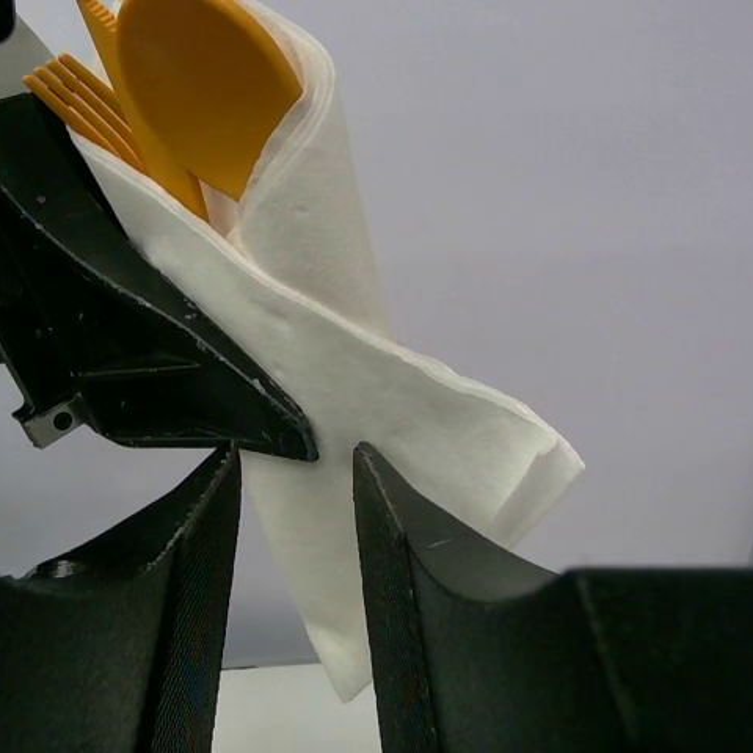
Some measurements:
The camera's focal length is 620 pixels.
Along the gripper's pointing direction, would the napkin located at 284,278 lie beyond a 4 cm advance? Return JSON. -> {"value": false}
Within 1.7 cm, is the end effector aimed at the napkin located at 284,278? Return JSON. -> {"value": false}
